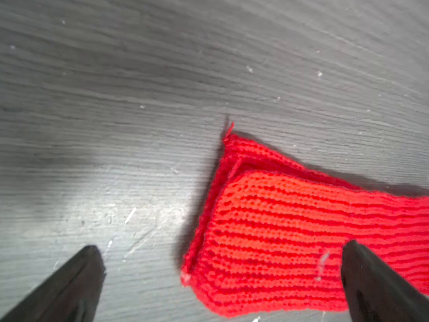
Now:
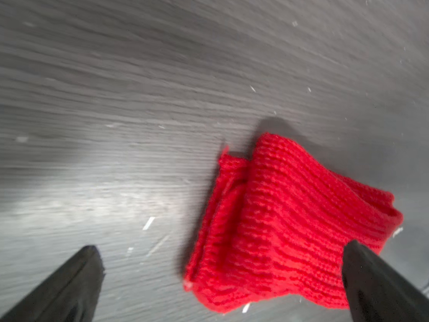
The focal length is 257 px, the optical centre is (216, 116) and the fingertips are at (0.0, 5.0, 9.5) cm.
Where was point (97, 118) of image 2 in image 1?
[66, 93]
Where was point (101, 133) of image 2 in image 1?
[70, 109]
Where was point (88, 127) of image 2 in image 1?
[55, 102]
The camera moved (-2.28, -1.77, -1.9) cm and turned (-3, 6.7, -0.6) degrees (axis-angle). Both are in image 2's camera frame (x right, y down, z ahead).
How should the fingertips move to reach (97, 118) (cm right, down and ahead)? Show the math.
Match in image 1: (66, 93)
Lens distortion: small
Without the rotation = (66, 93) rotated by (3, -6.7, 0.6) degrees = (22, 75)
Parallax in x = 22 - 97 = -75 px
Pixels from centre = 22 - 216 = -194 px
Depth = (focal length × move right - pixels from centre × move ahead) / parallax = (257 × (-2.28) - (-194) × (-1.9)) / (-75) = (-585.96 - 368.6) / (-75) = -954.56 / (-75) = 12.7 cm
Right of the camera = (x - centre x) × depth / focal length = (97 - 216) × 12.7 / 257 = -5.9 cm
Down from the camera = (y - centre y) × depth / focal length = (118 - 116) × 12.7 / 257 = 0.1 cm
Offset = (right, down, depth) - fingertips = (-5.9, 0.1, 12.7) - (0.0, 5.0, 9.5) = (-5.9, -4.9, 3.2) cm
Between the fingers? no
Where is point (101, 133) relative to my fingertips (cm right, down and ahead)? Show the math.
Match in image 1: (70, 109)
Lens distortion: small
Without the rotation = (70, 109) rotated by (3, -6.7, 0.6) degrees = (27, 93)
Parallax in x = 27 - 101 = -74 px
Pixels from centre = 27 - 216 = -189 px
Depth = (focal length × move right - pixels from centre × move ahead) / parallax = (257 × (-2.28) - (-189) × (-1.9)) / (-74) = (-585.96 - 359.1) / (-74) = -945.06 / (-74) = 12.8 cm
Right of the camera = (x - centre x) × depth / focal length = (101 - 216) × 12.8 / 257 = -5.7 cm
Down from the camera = (y - centre y) × depth / focal length = (133 - 116) × 12.8 / 257 = 0.8 cm
Offset = (right, down, depth) - fingertips = (-5.7, 0.8, 12.8) - (0.0, 5.0, 9.5) = (-5.7, -4.2, 3.3) cm
Between the fingers? no
